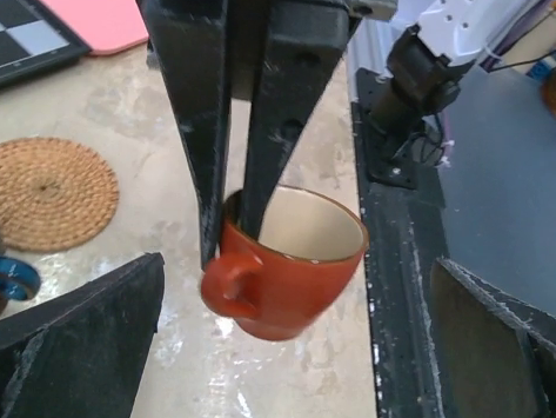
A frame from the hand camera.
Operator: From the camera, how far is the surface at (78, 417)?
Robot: 0.100 metres
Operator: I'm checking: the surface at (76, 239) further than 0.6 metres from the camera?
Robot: nope
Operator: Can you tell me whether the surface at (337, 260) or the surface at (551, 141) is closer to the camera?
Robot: the surface at (337, 260)
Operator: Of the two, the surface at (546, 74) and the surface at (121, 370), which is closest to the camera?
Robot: the surface at (121, 370)
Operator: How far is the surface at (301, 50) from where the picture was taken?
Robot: 0.124 metres
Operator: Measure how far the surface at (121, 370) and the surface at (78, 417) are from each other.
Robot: 0.021 metres
